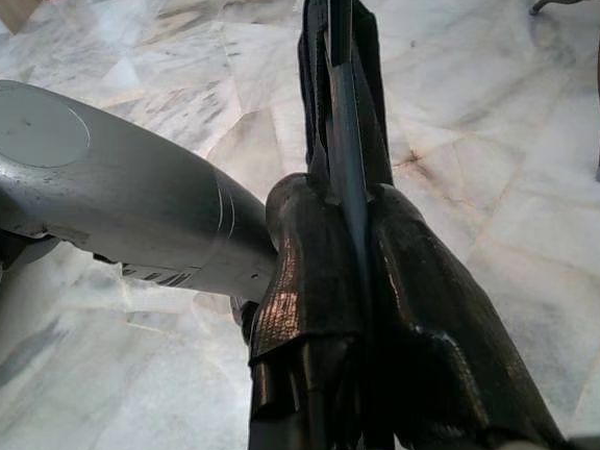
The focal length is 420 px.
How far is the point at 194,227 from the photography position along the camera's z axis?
25.7 centimetres

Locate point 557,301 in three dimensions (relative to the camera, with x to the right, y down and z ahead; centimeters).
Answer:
(47.3, 14.1, 75.3)

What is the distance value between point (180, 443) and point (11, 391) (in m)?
0.436

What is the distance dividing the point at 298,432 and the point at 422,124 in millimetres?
940

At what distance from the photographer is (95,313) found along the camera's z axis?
981mm

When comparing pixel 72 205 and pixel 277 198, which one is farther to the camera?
pixel 72 205

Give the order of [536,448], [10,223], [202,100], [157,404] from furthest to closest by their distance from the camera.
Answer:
[202,100], [157,404], [10,223], [536,448]

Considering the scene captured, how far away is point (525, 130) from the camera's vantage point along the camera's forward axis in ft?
2.835

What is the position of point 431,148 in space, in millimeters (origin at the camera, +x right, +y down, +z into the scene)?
(287, -167, 903)

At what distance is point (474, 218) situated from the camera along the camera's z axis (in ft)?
2.739

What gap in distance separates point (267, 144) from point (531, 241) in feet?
2.095

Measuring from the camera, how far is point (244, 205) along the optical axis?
295 mm

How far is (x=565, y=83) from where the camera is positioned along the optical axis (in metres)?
0.882

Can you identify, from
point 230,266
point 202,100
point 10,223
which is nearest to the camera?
point 10,223

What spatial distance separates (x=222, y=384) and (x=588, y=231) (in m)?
0.769

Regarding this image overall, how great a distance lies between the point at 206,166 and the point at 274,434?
0.226 metres

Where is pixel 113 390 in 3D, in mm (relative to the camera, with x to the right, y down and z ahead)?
(-385, 340, 867)

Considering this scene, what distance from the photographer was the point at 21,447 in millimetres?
853

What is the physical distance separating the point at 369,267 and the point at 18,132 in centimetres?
21.5

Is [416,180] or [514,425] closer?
[514,425]

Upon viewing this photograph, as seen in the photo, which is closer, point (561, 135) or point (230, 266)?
point (230, 266)

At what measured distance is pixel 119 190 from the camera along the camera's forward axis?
0.226 meters

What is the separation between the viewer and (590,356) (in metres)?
0.691
